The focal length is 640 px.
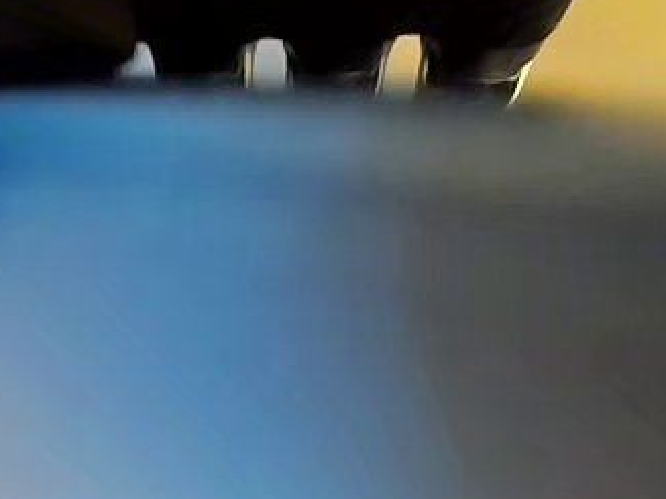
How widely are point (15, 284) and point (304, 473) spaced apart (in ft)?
0.12

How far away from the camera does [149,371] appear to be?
59mm

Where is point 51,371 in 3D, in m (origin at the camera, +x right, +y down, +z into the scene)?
(-0.030, 0.013, 0.065)

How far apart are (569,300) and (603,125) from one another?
0.01 meters

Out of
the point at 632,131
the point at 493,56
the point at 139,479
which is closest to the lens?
the point at 632,131

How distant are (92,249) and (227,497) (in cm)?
2.7

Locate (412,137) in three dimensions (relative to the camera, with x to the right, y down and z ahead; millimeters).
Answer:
(5, -8, 49)

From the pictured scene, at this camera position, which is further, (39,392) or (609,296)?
(39,392)

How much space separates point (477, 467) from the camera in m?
0.05

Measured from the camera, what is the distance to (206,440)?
0.189 ft

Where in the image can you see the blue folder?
[275, 493]

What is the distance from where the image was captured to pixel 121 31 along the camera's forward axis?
0.207 ft

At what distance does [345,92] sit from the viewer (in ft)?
0.17

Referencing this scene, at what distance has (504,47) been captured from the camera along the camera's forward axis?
9.2 centimetres

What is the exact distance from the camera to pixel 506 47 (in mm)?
92

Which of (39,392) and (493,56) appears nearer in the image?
(39,392)

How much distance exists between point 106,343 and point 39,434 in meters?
0.02

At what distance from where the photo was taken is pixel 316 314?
0.172 ft
